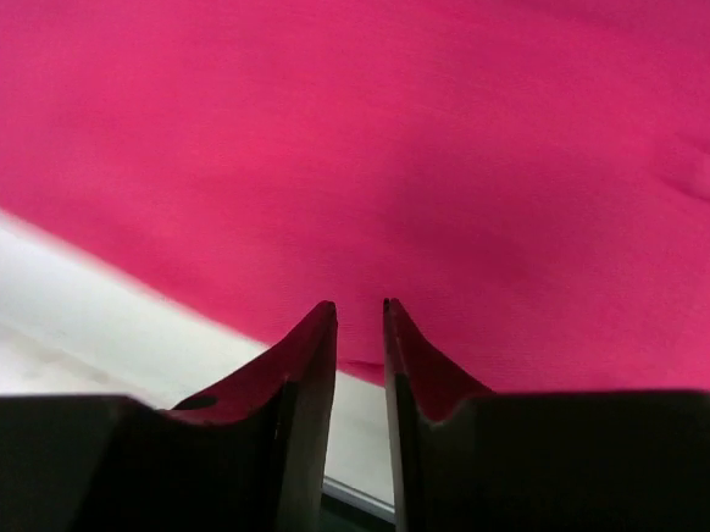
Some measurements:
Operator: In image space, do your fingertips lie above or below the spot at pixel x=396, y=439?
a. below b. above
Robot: b. above
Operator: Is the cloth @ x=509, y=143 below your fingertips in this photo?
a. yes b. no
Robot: b. no
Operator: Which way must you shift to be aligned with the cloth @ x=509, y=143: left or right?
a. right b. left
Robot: a. right
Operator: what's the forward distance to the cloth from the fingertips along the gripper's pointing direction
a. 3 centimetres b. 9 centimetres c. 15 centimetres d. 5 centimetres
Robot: d. 5 centimetres
